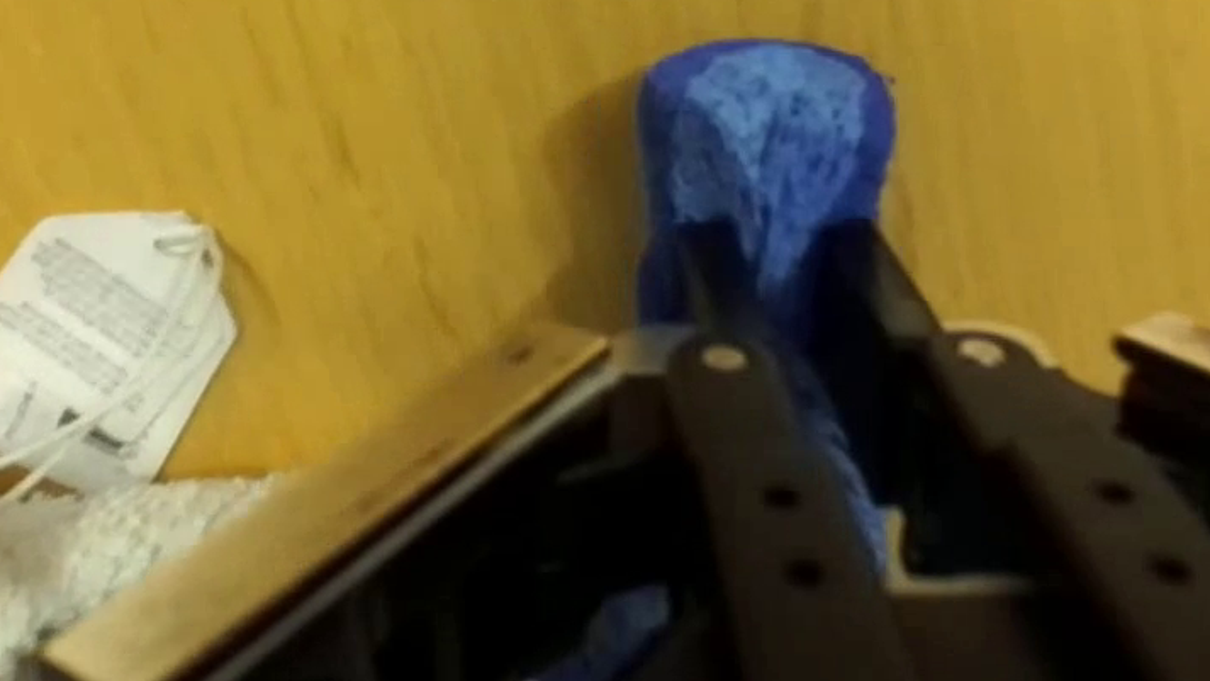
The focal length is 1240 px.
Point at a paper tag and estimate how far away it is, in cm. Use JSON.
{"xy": [94, 316], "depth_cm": 19.3}
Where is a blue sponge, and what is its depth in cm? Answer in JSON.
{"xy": [766, 121], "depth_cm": 16.1}
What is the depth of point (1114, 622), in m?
0.086
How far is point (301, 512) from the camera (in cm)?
10.2
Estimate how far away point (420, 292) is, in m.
0.196
